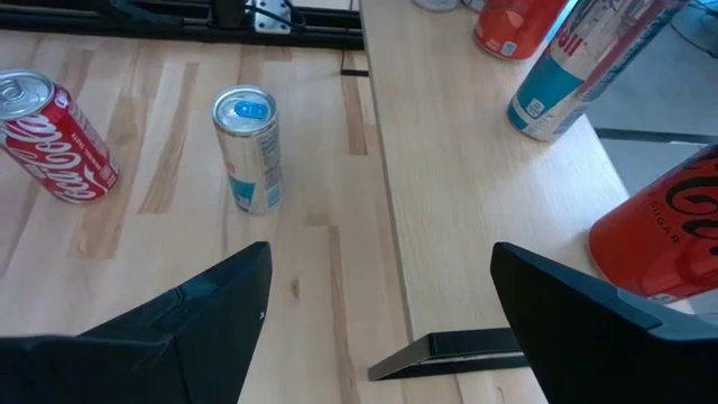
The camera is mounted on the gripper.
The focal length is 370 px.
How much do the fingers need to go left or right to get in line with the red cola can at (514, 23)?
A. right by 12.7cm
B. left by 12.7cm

A

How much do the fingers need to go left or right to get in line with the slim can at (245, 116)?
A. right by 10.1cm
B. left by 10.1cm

B

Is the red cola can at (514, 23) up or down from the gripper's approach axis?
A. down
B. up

B

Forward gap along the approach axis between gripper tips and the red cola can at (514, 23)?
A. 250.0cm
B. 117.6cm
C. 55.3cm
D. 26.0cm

D

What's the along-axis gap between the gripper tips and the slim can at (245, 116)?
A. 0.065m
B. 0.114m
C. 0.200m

C

